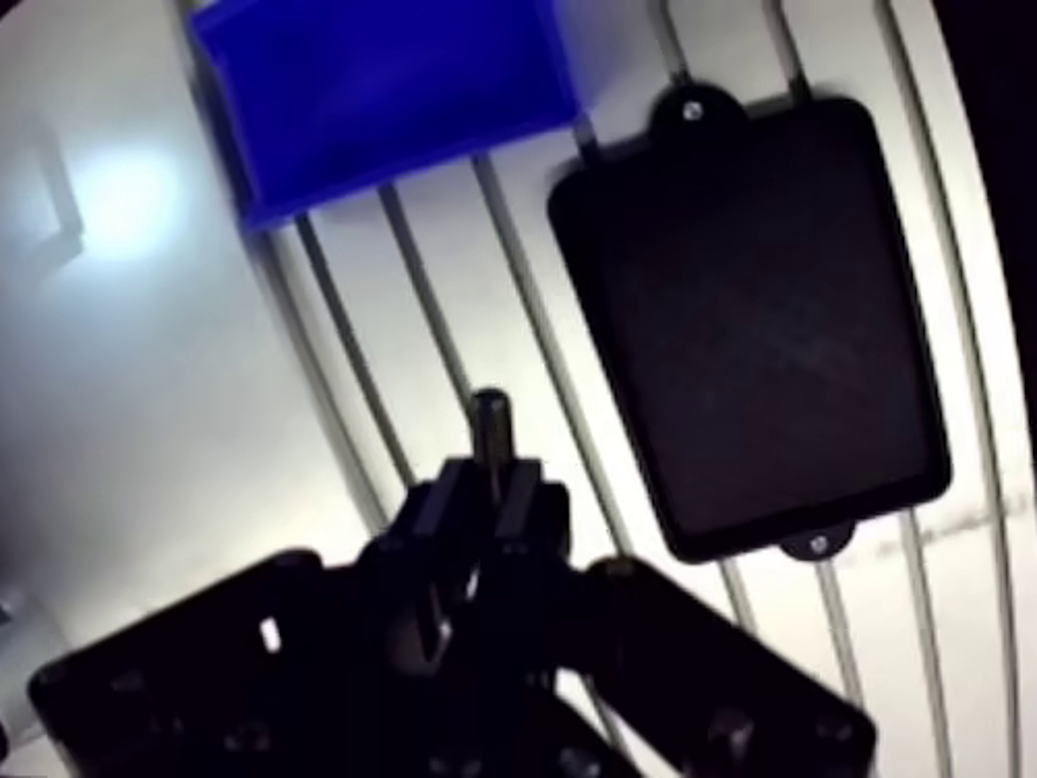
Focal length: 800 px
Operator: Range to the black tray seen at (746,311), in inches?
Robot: 14.3 inches
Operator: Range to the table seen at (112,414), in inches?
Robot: 15.9 inches
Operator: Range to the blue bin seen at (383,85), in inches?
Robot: 13.3 inches
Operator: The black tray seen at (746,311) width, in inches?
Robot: 5.9 inches
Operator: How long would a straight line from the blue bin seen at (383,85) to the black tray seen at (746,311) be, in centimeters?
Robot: 20.2 centimeters
